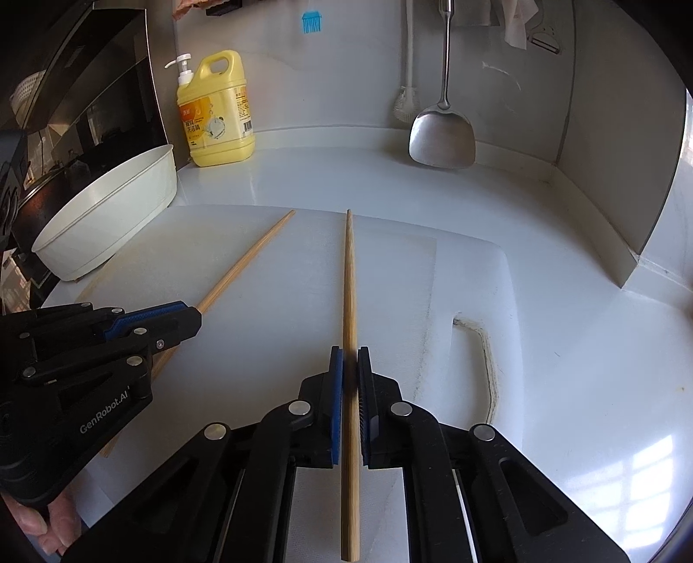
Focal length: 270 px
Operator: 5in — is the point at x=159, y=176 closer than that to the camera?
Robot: No
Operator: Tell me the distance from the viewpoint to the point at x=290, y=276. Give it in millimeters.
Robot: Around 175mm
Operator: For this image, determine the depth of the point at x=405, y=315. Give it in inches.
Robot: Around 5.9in
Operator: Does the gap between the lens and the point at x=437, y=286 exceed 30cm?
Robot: No
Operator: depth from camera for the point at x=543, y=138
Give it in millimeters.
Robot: Around 297mm
